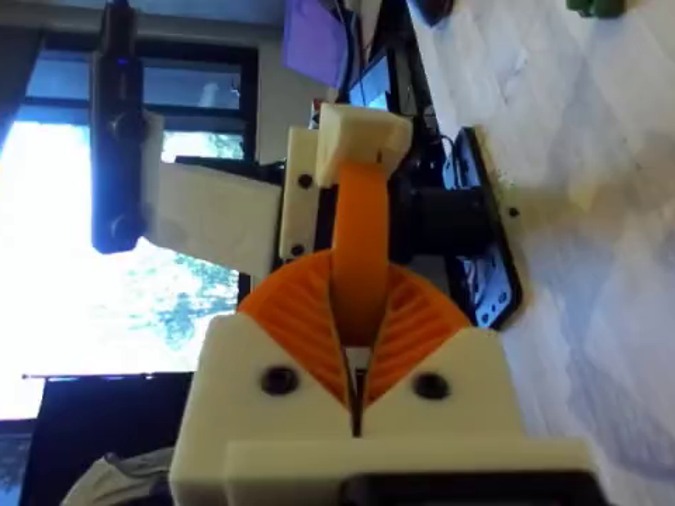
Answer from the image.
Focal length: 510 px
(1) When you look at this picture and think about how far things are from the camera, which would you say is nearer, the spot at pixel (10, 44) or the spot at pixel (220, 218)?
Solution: the spot at pixel (220, 218)
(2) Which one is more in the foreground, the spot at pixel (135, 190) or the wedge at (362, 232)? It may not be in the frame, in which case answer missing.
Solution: the wedge at (362, 232)
